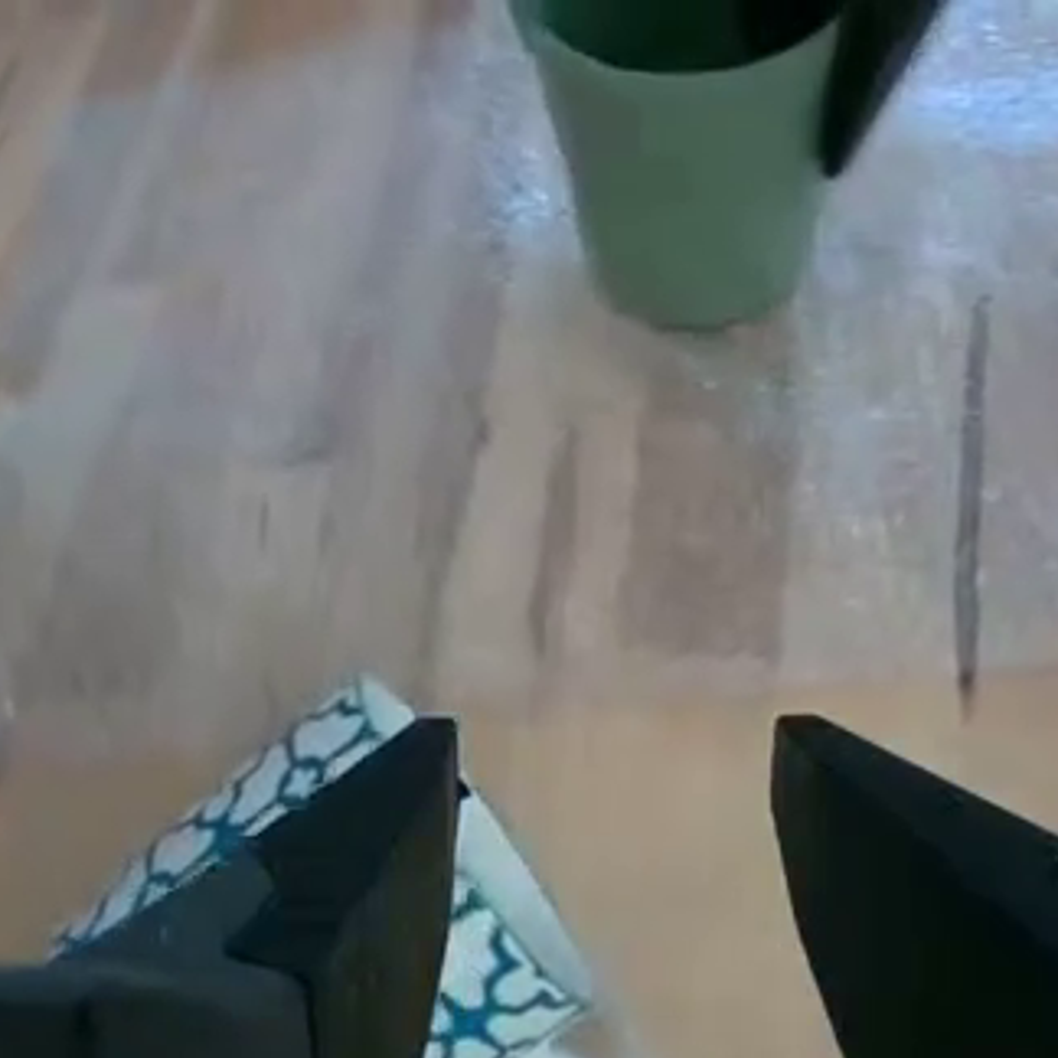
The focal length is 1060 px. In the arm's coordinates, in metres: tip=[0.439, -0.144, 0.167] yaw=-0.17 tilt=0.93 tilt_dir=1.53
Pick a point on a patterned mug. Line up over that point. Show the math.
Patterned mug: at (488, 968)
Spot straight below the gripper: (667, 1051)
Offset right in the picture: about -0.028 m
Offset up in the picture: about 0.003 m
Picture right, in the arm's axes = (cos(yaw), sin(yaw)) = (cos(-0.17), sin(-0.17)) = (0.986, -0.169)
Picture up, in the arm's axes = (-sin(yaw), cos(yaw)) = (0.169, 0.986)
Move = offset right * picture right + offset up * picture up = -0.028 * (0.986, -0.169) + 0.003 * (0.169, 0.986) = (-0.027, 0.008) m
Target = tip + move = (0.439, -0.144) + (-0.027, 0.008) = (0.412, -0.136) m
Distance to move = sqrt((-0.027)^2 + 0.008^2) = 0.028 m
Lined up to begin with (within 0.02 m)? 0.028 >= 0.02, so no
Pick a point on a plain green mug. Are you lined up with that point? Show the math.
Plain green mug: at (690, 164)
Spot straight below the gripper: (667, 1051)
Offset right in the picture: about 0.026 m
Offset up in the picture: about 0.204 m
Picture right, in the arm's axes = (cos(yaw), sin(yaw)) = (cos(-0.17), sin(-0.17)) = (0.986, -0.169)
Picture up, in the arm's axes = (-sin(yaw), cos(yaw)) = (0.169, 0.986)
Move = offset right * picture right + offset up * picture up = 0.026 * (0.986, -0.169) + 0.204 * (0.169, 0.986) = (0.060, 0.197) m
Target = tip + move = (0.439, -0.144) + (0.060, 0.197) = (0.499, 0.053) m
Distance to move = sqrt(0.060^2 + 0.197^2) = 0.206 m
Lined up (within 0.02 m)? 0.206 >= 0.02, so no
